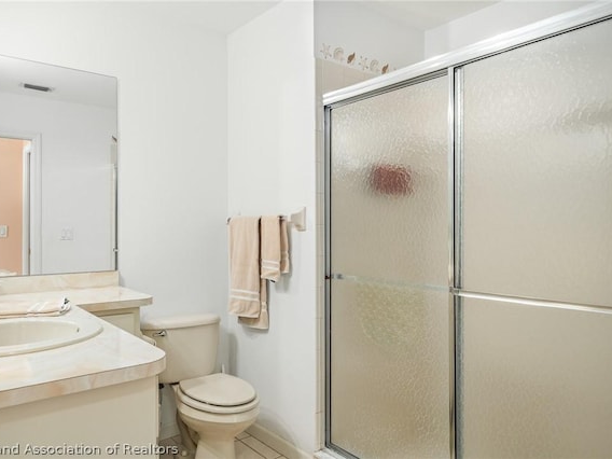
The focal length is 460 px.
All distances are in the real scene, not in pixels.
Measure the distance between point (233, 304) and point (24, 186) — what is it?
1.21 metres

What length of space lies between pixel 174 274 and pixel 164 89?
1.07m

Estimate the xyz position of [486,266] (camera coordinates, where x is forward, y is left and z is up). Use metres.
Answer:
(1.65, -0.64, -0.13)

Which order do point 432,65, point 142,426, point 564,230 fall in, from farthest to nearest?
point 432,65 → point 564,230 → point 142,426

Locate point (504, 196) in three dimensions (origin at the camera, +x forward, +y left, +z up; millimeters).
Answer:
(1595, -677, 112)

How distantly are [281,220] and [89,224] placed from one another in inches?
39.6

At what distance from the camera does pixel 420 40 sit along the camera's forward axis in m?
2.86

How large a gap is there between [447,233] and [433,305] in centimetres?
29

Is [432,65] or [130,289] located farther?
[130,289]

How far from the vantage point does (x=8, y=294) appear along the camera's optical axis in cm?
214

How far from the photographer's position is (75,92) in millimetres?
2359

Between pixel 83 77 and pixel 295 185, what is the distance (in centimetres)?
124

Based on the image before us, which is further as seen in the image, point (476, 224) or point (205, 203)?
point (205, 203)

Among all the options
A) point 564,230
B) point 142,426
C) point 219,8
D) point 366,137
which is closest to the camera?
point 142,426

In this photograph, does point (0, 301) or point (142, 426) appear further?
point (0, 301)

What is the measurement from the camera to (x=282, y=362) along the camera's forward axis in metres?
2.52

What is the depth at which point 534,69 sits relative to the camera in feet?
5.00

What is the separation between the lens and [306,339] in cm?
236

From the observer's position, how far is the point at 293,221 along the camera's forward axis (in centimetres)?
241

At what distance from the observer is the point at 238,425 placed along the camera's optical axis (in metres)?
2.08

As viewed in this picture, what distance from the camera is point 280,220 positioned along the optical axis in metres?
2.42

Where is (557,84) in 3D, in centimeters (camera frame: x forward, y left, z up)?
(147, -79, 45)

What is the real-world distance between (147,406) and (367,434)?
134 cm
